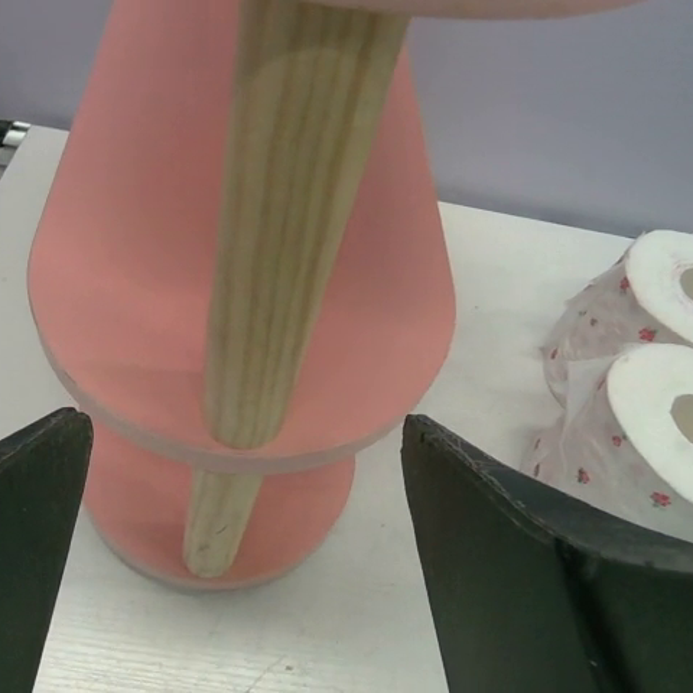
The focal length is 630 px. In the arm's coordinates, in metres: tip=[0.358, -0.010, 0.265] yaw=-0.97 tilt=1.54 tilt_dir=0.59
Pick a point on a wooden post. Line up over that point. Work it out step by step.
Wooden post: at (315, 51)
Going straight down, the gripper lands at: (192, 655)
Gap right in the image: about 0.003 m
Gap up in the image: about 0.024 m
Image right, in the arm's axes = (cos(yaw), sin(yaw)) = (cos(-0.97), sin(-0.97)) = (0.565, -0.825)
Image up, in the arm's axes = (-sin(yaw), cos(yaw)) = (0.825, 0.565)
Move = gap right * image right + gap up * image up = 0.003 * (0.565, -0.825) + 0.024 * (0.825, 0.565) = (0.021, 0.011) m
Goal = tip + move = (0.358, -0.010) + (0.021, 0.011) = (0.379, 0.001) m
Length of the move = sqrt(0.021^2 + 0.011^2) = 0.024 m
Lined up before the move (within 0.02 m)? 0.024 >= 0.02, so no
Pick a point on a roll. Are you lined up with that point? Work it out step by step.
Roll: at (673, 448)
Going straight down, the gripper lands at: (192, 655)
Gap right in the image: about 0.245 m
Gap up in the image: about 0.087 m
Image right, in the arm's axes = (cos(yaw), sin(yaw)) = (cos(-0.97), sin(-0.97)) = (0.565, -0.825)
Image up, in the arm's axes = (-sin(yaw), cos(yaw)) = (0.825, 0.565)
Move = gap right * image right + gap up * image up = 0.245 * (0.565, -0.825) + 0.087 * (0.825, 0.565) = (0.210, -0.153) m
Goal = tip + move = (0.358, -0.010) + (0.210, -0.153) = (0.568, -0.163) m
Length of the move = sqrt(0.210^2 + (-0.153)^2) = 0.260 m
Lined up (within 0.02 m)? 0.260 >= 0.02, so no
